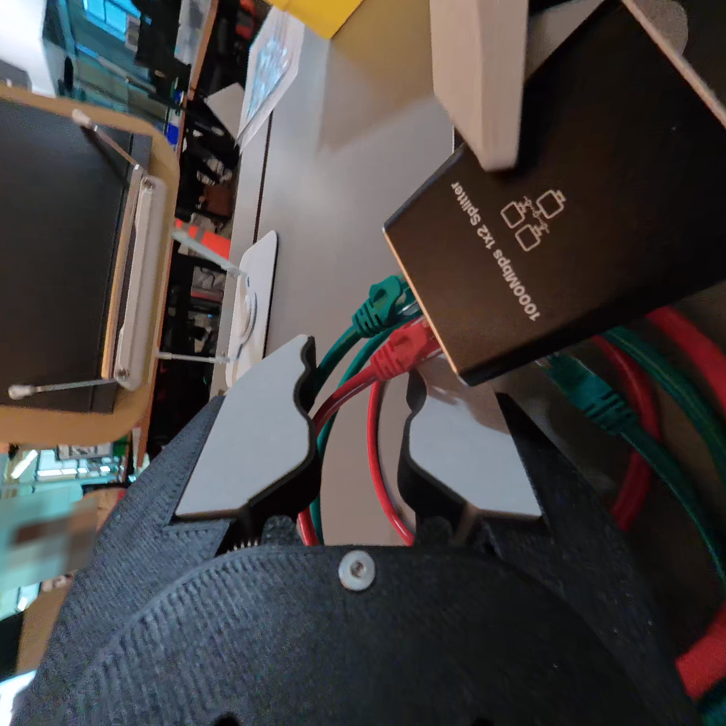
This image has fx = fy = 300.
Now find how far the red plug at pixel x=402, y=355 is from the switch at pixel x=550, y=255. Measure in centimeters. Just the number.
4.4
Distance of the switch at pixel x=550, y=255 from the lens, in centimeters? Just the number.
6.0
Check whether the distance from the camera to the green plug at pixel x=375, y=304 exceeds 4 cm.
yep
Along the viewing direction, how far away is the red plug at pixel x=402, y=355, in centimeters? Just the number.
9.1
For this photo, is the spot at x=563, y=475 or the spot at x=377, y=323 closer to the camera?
spot at x=563, y=475
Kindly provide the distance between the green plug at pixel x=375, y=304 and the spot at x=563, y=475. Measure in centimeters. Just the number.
6.9
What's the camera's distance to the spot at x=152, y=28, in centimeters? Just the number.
257.3
